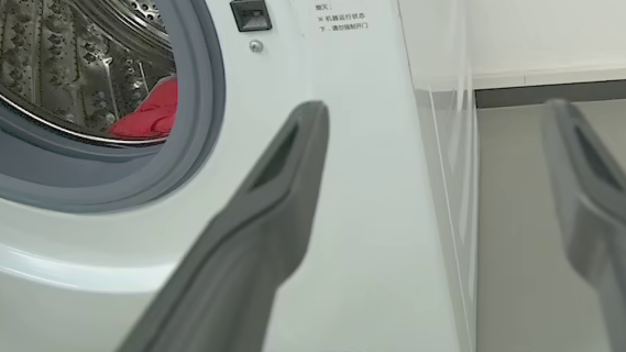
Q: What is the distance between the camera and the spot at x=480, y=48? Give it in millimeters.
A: 947 millimeters.
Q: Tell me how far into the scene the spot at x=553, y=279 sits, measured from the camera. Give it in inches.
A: 27.2 inches.
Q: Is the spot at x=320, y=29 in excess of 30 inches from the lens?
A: No.
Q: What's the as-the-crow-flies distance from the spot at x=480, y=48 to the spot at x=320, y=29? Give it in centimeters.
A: 70.7 centimeters.
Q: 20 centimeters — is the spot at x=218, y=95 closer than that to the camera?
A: No.
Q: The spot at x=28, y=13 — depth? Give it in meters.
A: 0.744 meters.
